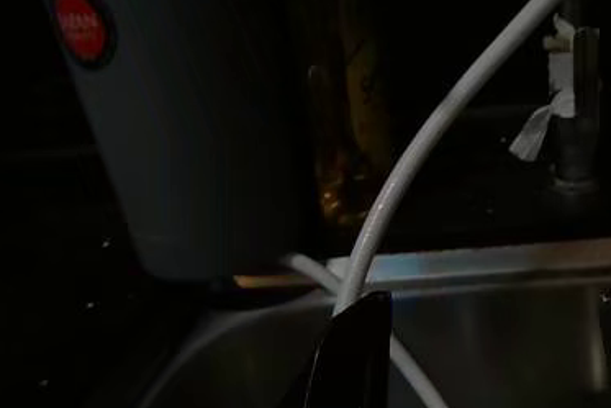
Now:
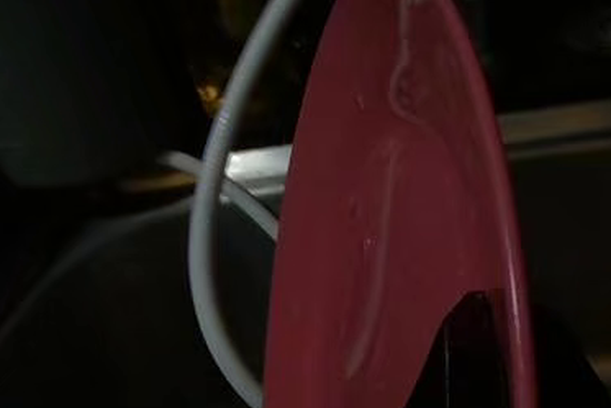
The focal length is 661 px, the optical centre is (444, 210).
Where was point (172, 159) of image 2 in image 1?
[294, 261]
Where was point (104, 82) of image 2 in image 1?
[246, 187]
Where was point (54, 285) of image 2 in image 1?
[179, 375]
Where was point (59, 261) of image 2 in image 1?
[183, 351]
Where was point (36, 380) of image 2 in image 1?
out of view
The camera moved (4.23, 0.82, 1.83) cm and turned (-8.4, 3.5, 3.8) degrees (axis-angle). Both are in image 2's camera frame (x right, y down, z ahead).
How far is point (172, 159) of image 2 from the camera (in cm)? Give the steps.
In image 1: (294, 261)
Lens distortion: small
Corrected for the turn = (294, 261) rotated by (8.4, -3.5, -3.8) degrees = (252, 175)
Disparity in x = 252 - 172 = 80 px
Pixels from centre = 252 - 444 = -192 px
Depth = (focal length × move right - pixels from centre × move ahead) / disparity = (661 × 4.23 - (-192) × 1.83) / 80 = (2796.03 - (-351.36)) / 80 = 3147.39 / 80 = 39.3 cm
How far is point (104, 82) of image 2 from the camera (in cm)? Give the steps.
In image 1: (246, 187)
Lens distortion: small
Corrected for the turn = (246, 187) rotated by (8.4, -3.5, -3.8) degrees = (193, 102)
Disparity in x = 193 - 104 = 89 px
Pixels from centre = 193 - 444 = -251 px
Depth = (focal length × move right - pixels from centre × move ahead) / disparity = (661 × 4.23 - (-251) × 1.83) / 89 = (2796.03 - (-459.33)) / 89 = 3255.36 / 89 = 36.6 cm
